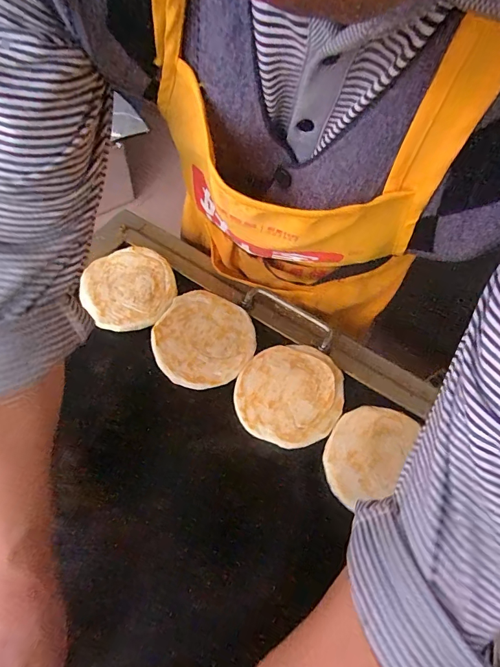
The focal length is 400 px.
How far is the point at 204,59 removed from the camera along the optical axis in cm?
23.7

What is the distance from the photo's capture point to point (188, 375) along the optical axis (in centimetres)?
47.9

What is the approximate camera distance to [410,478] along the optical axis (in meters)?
0.27

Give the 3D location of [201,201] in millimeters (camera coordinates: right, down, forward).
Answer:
(-48, -130, 392)

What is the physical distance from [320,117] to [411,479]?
245mm

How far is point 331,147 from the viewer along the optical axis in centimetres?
24.8

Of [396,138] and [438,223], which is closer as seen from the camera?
[396,138]

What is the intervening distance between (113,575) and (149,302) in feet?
1.05

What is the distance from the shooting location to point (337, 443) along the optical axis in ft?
1.48

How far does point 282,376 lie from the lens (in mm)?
484

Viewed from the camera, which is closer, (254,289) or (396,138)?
(396,138)

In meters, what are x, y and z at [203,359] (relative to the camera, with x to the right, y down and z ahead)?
(-0.058, 0.031, 0.490)

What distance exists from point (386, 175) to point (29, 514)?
0.35 meters

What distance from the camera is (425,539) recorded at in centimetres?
23.7

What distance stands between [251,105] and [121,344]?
0.36 metres

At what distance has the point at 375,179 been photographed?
0.825ft

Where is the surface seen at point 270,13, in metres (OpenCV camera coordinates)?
(0.010, -0.155, 0.193)

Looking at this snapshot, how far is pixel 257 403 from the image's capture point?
1.540 feet

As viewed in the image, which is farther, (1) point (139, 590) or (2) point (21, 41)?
(1) point (139, 590)

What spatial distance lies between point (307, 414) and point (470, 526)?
23.9cm

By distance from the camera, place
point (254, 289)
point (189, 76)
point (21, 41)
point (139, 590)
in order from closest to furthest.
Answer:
1. point (21, 41)
2. point (189, 76)
3. point (139, 590)
4. point (254, 289)

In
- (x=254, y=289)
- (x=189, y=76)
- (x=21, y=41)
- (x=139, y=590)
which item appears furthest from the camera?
(x=254, y=289)

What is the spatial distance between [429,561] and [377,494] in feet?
0.62
